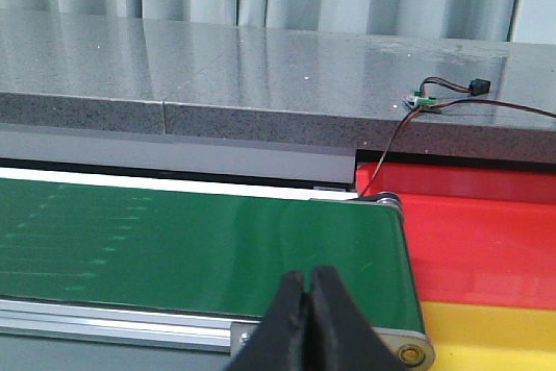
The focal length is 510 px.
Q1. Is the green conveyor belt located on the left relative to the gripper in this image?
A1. yes

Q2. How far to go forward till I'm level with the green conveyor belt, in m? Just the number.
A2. 0.213

